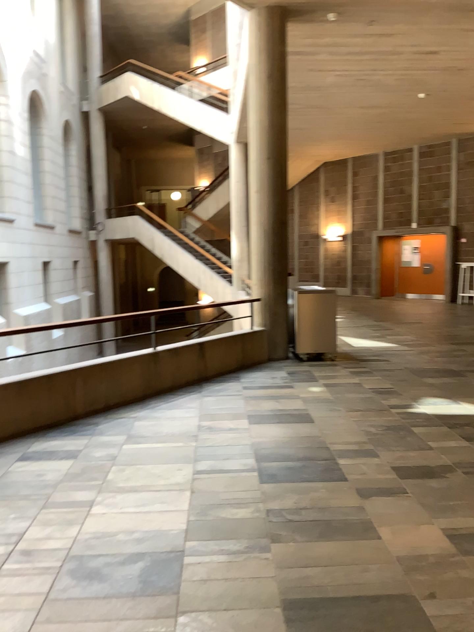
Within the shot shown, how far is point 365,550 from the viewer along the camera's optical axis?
2.66m

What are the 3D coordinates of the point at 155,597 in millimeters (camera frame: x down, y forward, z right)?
(1295, 2357, -361)

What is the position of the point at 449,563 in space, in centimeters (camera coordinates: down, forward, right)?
(123, 254, 103)

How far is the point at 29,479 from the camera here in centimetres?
363

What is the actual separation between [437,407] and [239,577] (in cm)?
312

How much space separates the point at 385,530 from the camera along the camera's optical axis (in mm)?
2840

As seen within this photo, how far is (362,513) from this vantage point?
3.04m

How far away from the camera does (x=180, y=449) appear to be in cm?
412

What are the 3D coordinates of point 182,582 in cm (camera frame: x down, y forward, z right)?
(128, 245, -25)

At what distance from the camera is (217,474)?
3.63 meters

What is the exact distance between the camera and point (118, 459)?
3943 mm

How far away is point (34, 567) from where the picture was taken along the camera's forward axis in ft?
8.46

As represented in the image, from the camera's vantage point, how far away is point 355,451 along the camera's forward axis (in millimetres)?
3975

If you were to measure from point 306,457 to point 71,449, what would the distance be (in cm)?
184

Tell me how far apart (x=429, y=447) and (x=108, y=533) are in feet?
8.10

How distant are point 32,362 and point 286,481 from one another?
262 centimetres
